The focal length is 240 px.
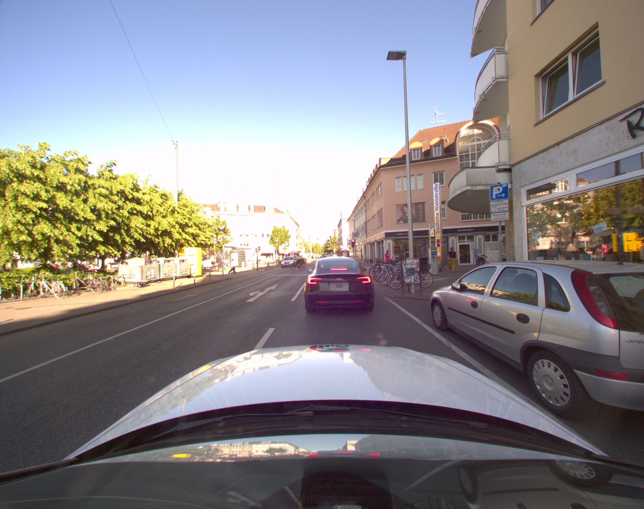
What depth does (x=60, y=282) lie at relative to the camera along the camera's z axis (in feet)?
33.4

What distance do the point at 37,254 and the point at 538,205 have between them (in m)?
19.6

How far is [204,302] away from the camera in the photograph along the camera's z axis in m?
8.62

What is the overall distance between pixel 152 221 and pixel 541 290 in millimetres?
19508

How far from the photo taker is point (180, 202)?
1982 cm

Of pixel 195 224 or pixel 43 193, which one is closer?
pixel 43 193

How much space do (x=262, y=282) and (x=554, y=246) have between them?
518 inches

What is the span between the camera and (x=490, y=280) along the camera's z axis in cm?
331

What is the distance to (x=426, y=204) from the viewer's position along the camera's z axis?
25.8 meters

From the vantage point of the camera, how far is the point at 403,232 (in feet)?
87.1

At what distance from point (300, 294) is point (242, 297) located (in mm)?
2202

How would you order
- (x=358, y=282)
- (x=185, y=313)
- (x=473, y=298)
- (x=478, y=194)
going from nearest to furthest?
1. (x=473, y=298)
2. (x=358, y=282)
3. (x=185, y=313)
4. (x=478, y=194)

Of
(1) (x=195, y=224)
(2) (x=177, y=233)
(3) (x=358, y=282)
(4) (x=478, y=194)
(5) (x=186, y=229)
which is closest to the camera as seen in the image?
(3) (x=358, y=282)

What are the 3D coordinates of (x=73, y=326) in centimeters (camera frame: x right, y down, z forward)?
(-636, 182, 606)

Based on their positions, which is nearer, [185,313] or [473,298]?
[473,298]

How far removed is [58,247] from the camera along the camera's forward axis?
34.9 ft

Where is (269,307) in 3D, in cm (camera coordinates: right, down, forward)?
(-167, 158, 709)

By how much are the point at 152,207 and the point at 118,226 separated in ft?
8.62

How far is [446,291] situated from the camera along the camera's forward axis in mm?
4433

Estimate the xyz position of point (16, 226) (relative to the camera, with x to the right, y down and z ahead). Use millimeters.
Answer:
(-11886, -994, 9242)

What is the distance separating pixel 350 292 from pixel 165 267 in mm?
15395

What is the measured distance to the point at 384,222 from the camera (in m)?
27.5

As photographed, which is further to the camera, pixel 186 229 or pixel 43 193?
pixel 186 229
